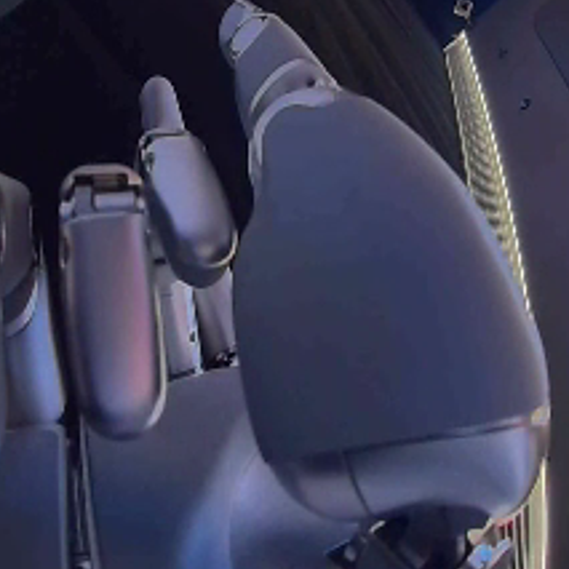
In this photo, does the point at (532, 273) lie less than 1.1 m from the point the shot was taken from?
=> No
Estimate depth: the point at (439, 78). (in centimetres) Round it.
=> Approximately 257 cm
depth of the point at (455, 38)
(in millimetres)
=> Approximately 2868 mm
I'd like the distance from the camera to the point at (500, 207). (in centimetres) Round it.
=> Approximately 204 cm
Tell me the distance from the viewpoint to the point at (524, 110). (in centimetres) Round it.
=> Approximately 203 cm
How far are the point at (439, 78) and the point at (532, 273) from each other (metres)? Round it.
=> Approximately 1.56 m
